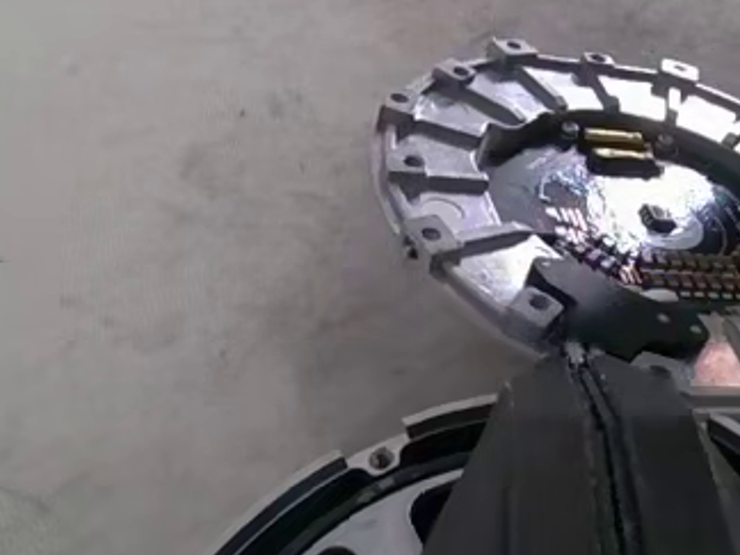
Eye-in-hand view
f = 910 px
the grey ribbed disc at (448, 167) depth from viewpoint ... 5.7 inches.
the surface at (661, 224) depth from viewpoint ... 5.6 inches.
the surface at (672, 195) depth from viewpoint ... 5.7 inches.
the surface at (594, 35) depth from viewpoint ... 7.6 inches.
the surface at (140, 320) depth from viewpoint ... 6.3 inches.
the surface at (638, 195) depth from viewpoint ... 5.7 inches.
